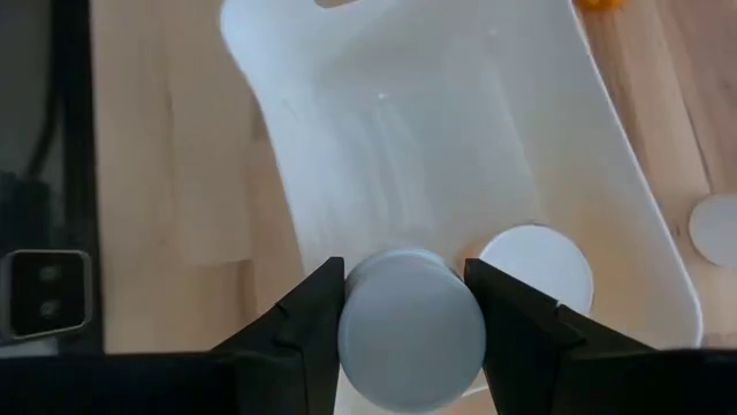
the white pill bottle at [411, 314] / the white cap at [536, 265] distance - 7.6 cm
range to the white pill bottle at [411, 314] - 7.8 cm
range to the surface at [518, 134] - 21.9 cm
